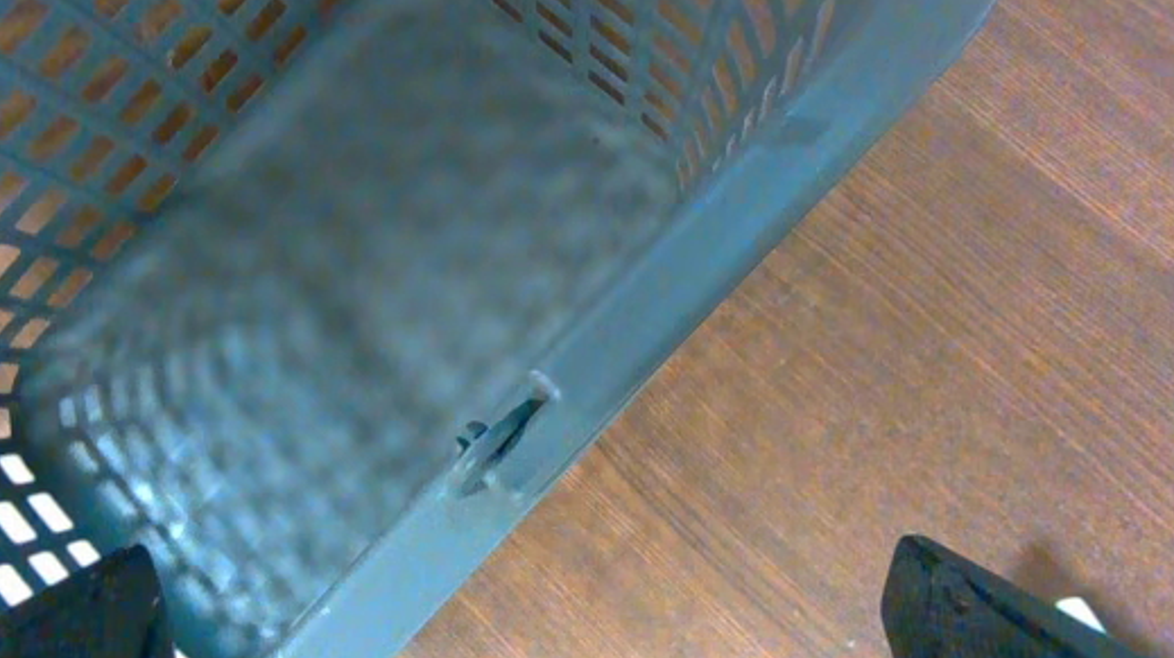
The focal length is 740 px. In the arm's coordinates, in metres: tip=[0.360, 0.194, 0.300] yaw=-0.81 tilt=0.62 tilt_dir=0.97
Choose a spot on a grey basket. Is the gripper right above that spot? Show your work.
Grey basket: pixel (46, 50)
Going straight down, the gripper lands at: (615, 471)
Error right in the picture ≈ -0.216 m
Error up in the picture ≈ 0.169 m
Picture right, in the arm's axes = (cos(yaw), sin(yaw)) = (cos(-0.81), sin(-0.81)) = (0.689, -0.724)
Picture up, in the arm's axes = (-sin(yaw), cos(yaw)) = (0.724, 0.689)
Move = error right × picture right + error up × picture up = -0.216 × (0.689, -0.724) + 0.169 × (0.724, 0.689) = (-0.026, 0.273) m
New position = tip + move = (0.360, 0.194) + (-0.026, 0.273) = (0.334, 0.467) m
Distance to move = √((-0.026)² + 0.273²) = 0.274 m
Lined up (within 0.02 m)? 0.274 ≥ 0.02, so no
